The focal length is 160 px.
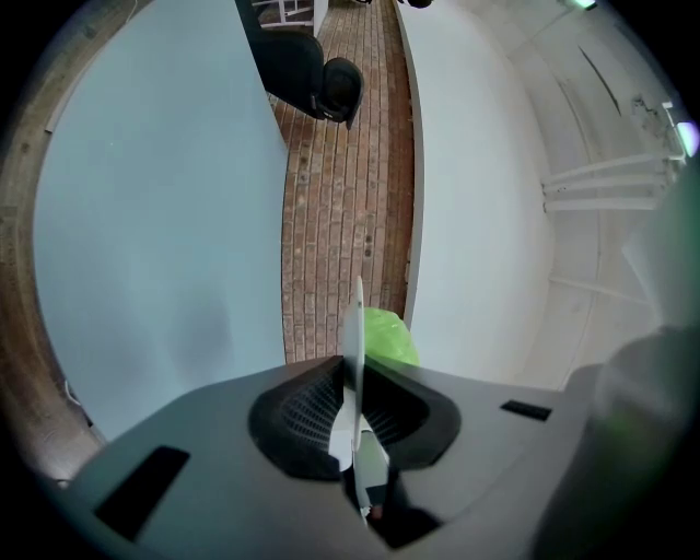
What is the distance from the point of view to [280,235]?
29.10 inches

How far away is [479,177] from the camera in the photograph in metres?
0.706

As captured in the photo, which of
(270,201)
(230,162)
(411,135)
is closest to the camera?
(230,162)

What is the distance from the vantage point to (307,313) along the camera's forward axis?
0.831m

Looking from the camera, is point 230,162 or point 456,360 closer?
point 230,162

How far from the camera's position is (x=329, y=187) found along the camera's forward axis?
0.741m

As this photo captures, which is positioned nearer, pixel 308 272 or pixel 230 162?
pixel 230 162

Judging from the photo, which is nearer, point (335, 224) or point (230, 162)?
point (230, 162)

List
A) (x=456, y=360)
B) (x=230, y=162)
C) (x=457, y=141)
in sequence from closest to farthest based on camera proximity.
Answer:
(x=230, y=162), (x=457, y=141), (x=456, y=360)

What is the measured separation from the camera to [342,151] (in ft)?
2.348

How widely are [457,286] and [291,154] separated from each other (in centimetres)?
109.2

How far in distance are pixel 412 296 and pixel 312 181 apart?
75.6cm

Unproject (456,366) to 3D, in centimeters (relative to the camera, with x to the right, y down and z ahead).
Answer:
(71.3, 59.3, 91.0)

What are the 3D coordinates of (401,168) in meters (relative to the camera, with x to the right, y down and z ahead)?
(0.281, -0.590, 0.771)

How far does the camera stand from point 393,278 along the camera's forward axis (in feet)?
2.852

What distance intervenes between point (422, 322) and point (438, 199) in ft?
2.021

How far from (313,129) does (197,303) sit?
93.1cm

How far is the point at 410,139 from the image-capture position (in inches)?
29.29

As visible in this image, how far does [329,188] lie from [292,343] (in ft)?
2.742

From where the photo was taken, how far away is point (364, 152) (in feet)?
2.401

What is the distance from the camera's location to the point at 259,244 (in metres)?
0.512

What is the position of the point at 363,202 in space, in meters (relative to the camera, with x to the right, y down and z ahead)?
(0.070, -0.377, 0.778)

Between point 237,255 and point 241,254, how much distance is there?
0.017m
